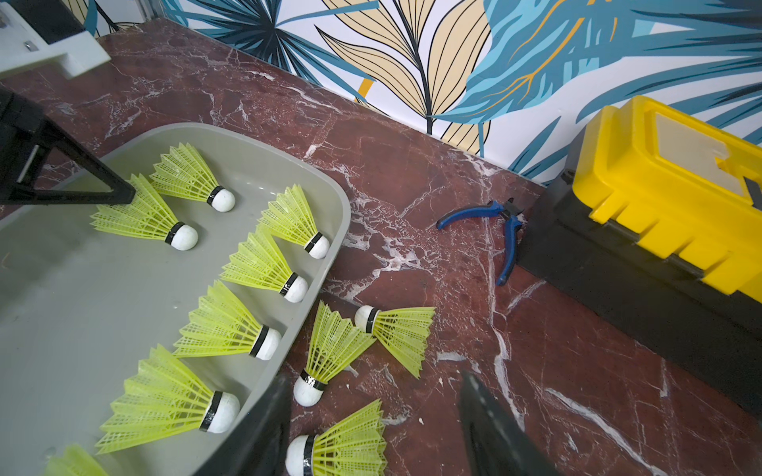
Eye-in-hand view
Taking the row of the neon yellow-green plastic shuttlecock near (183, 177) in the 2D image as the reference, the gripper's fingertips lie below it.
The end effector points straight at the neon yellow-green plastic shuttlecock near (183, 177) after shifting 21.8cm to the left and 0.7cm up.
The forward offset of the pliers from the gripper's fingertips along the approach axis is 30.7cm.
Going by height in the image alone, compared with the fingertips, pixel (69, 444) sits lower.
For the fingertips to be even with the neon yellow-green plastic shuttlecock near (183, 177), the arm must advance 23.3cm.
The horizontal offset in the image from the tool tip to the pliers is 16.5cm to the right.
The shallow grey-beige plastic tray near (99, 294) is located 31.5cm from the end effector's fingertips.
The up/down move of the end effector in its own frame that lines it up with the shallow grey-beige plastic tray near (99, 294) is 7.7cm down.
